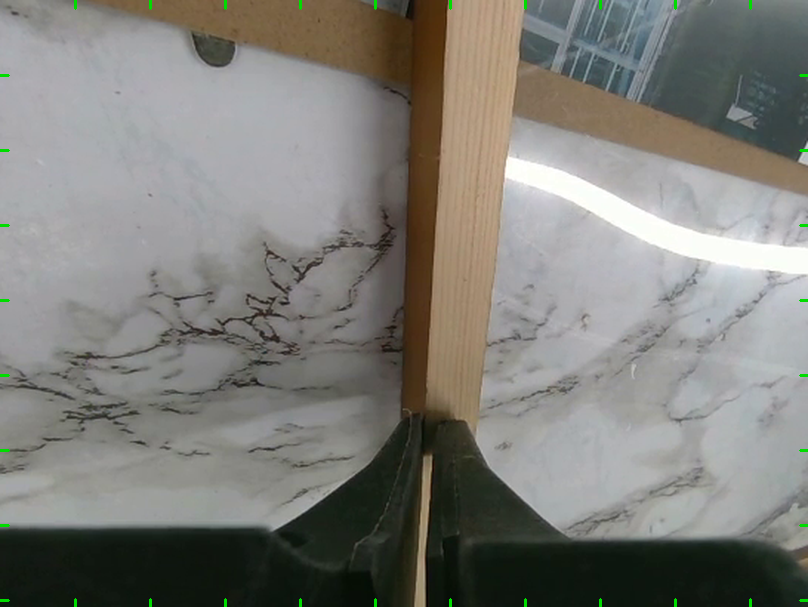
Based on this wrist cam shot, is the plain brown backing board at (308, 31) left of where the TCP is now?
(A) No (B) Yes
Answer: (B)
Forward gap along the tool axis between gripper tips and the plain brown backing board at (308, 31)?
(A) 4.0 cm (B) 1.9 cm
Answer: (A)
